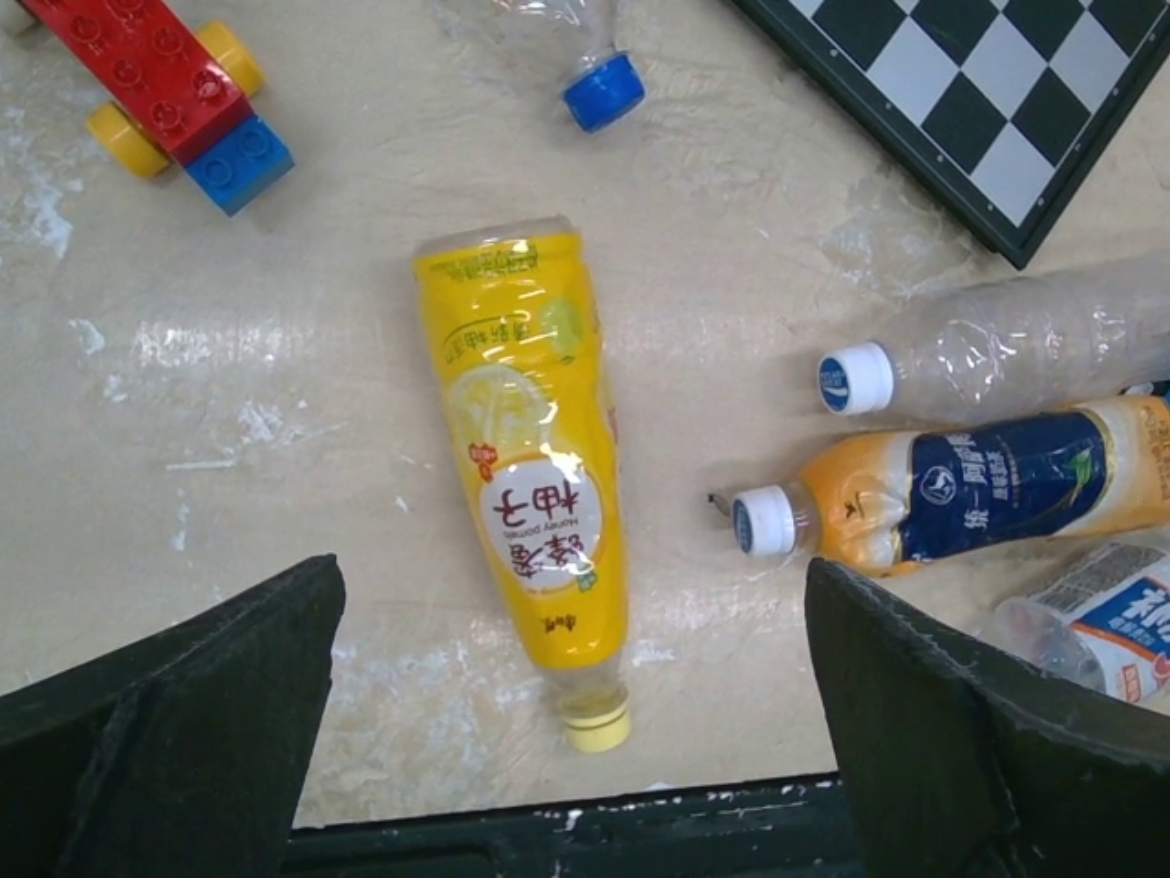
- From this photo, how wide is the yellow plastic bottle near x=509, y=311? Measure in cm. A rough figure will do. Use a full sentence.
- A grasp on the yellow plastic bottle near x=509, y=311 requires a jaw opening of about 6 cm.
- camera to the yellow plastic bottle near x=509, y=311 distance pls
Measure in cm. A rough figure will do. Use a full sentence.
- Along the camera's viewing axis, the yellow plastic bottle near x=509, y=311 is 28 cm out.
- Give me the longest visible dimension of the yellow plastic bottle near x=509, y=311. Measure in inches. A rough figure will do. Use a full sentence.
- At its longest, the yellow plastic bottle near x=509, y=311 measures roughly 9 in.
